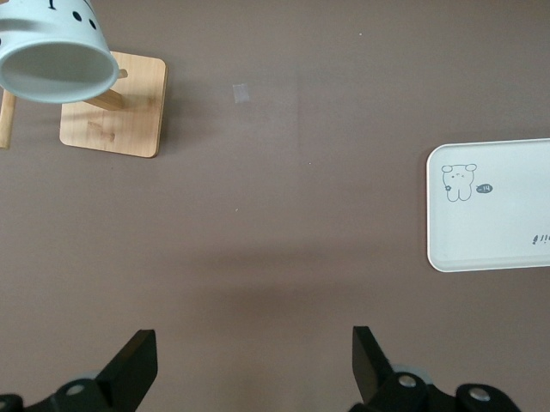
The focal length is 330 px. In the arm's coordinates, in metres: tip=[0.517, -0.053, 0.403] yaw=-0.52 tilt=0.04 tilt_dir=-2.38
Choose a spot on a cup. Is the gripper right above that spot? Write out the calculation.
Cup: at (45, 68)
Where the gripper would land: (274, 215)
Error right in the image ≈ -0.215 m
Error up in the image ≈ 0.184 m
Image right, in the arm's axes = (cos(yaw), sin(yaw)) = (cos(-0.52), sin(-0.52)) = (0.868, -0.497)
Image up, in the arm's axes = (-sin(yaw), cos(yaw)) = (0.497, 0.868)
Move = error right × image right + error up × image up = -0.215 × (0.868, -0.497) + 0.184 × (0.497, 0.868) = (-0.095, 0.267) m
Target = tip + move = (0.517, -0.053) + (-0.095, 0.267) = (0.422, 0.214) m
Length of the move = √((-0.095)² + 0.267²) = 0.283 m
Lined up (within 0.02 m)? 0.283 ≥ 0.02, so no
